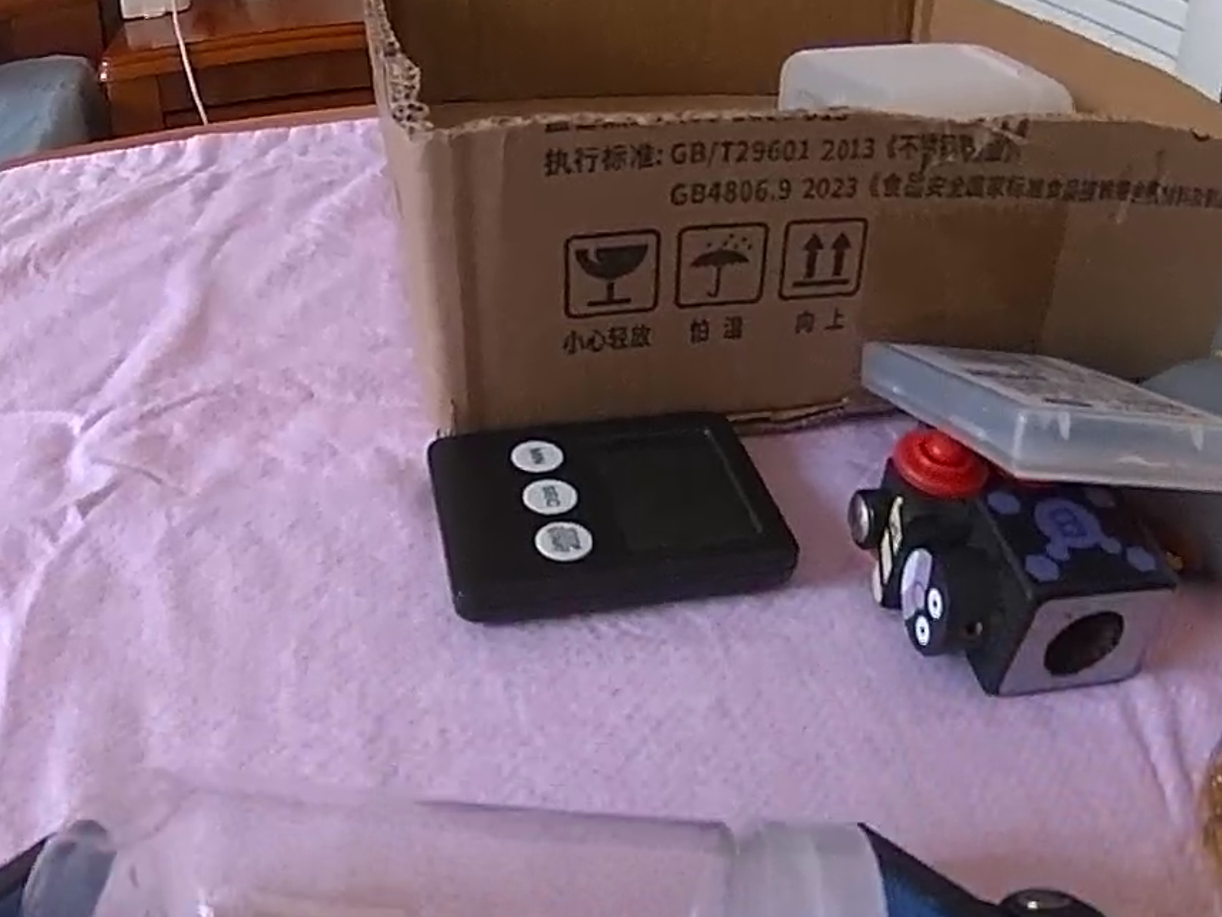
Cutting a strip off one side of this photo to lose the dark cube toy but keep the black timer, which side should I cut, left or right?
right
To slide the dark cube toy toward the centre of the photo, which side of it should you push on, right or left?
right
